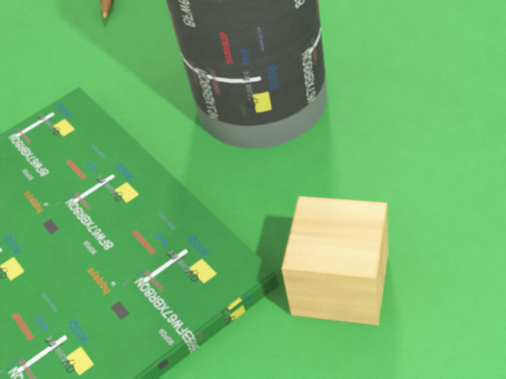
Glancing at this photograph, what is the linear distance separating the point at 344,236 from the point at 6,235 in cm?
14.9

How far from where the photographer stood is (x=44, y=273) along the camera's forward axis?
31.8 cm

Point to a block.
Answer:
[337,260]

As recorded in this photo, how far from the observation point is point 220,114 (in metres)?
0.347

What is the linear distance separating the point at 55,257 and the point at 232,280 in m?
0.077

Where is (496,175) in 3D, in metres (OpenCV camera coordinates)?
(0.102, -0.006, 0.328)

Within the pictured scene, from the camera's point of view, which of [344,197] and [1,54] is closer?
[344,197]

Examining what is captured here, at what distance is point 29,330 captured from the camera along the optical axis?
301 mm

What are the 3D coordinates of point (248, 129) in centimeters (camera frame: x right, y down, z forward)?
(-0.2, -2.7, 34.9)

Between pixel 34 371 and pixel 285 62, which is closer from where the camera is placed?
pixel 34 371

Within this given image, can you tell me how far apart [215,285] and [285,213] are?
0.049 meters

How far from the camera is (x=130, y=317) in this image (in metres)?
0.298

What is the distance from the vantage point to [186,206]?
0.330 m

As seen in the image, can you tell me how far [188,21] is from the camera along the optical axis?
1.024ft

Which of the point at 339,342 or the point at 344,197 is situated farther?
the point at 344,197

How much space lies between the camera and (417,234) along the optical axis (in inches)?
12.39

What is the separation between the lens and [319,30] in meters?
0.339

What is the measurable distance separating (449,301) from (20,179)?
0.195 metres
